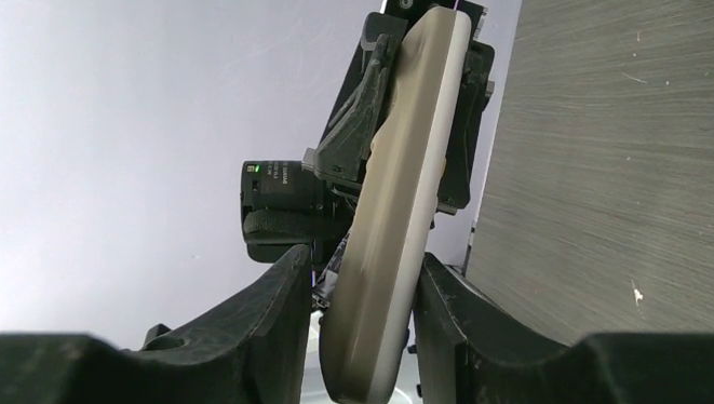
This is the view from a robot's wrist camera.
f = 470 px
[request] closer to camera: pixel <468, 278> or pixel <392, 110>?
[reply] Pixel <392, 110>
[request] checking depth order, pixel <496, 159> or pixel <386, 350> nearer the camera?
[reply] Pixel <386, 350>
[request] How far off is pixel <230, 58> from whoever took this picture?
[reply] 26.6 in
